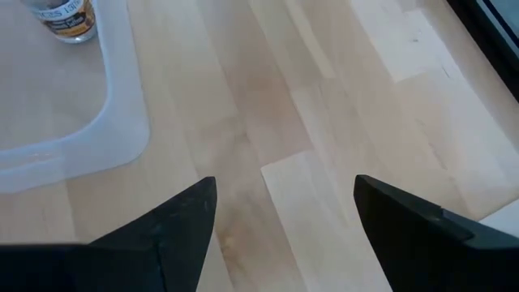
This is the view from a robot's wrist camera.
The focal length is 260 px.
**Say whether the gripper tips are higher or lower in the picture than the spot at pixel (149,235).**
The gripper tips are higher in the picture.

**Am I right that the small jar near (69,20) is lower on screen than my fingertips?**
No.

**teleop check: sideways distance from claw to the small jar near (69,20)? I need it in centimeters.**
It's 15.7 centimeters to the left.

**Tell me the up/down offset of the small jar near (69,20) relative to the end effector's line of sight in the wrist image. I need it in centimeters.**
The small jar near (69,20) is 7.5 centimeters up.

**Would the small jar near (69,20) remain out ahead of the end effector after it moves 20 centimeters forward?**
no

